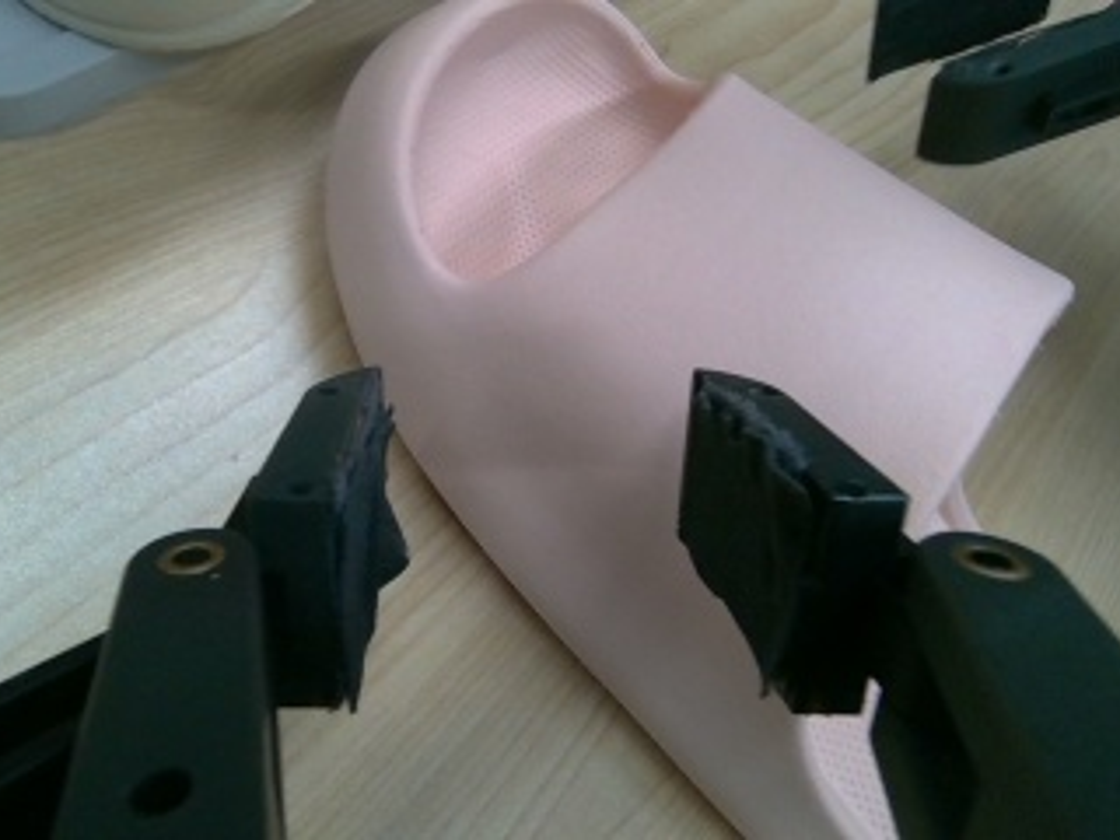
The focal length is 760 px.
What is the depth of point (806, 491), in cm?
7.4
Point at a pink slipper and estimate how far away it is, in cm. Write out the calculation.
Location: (607, 232)
Endpoints: (532, 602), (820, 134)
Size in the image = sqrt((820 - 532)**2 + (602 - 134)**2) = 550 px
Real size ~ 10.7 cm
Depth = focal length * real size / size in the image = 760 * 10.7 / 550 = 14.8 cm
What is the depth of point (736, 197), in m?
0.137
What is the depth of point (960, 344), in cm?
12.1
